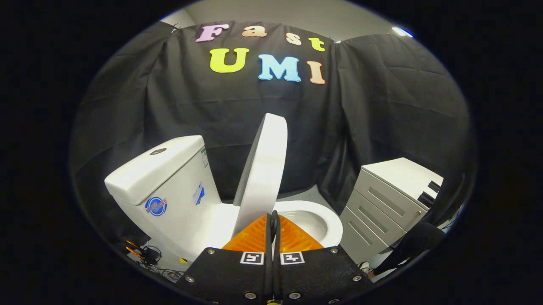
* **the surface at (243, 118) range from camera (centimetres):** 94.0
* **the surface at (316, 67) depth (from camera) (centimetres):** 97.6
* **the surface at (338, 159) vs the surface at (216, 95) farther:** surface at (338, 159)
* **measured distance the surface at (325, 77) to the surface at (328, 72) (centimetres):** 9.5
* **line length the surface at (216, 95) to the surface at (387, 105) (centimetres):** 125.5
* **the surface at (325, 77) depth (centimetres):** 102.9
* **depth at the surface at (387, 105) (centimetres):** 69.9
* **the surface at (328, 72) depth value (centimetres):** 102.2
